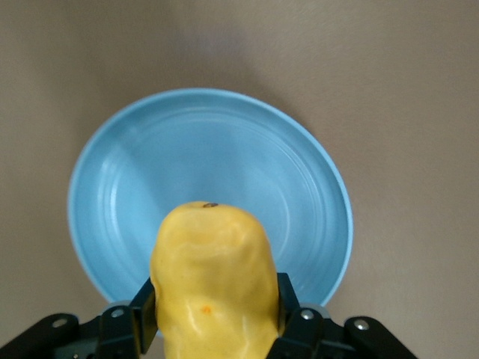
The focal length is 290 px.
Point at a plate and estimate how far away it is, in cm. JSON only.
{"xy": [185, 145], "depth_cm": 19.7}
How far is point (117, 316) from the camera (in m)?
0.111
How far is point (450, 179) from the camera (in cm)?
19.8
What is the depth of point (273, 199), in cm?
20.5
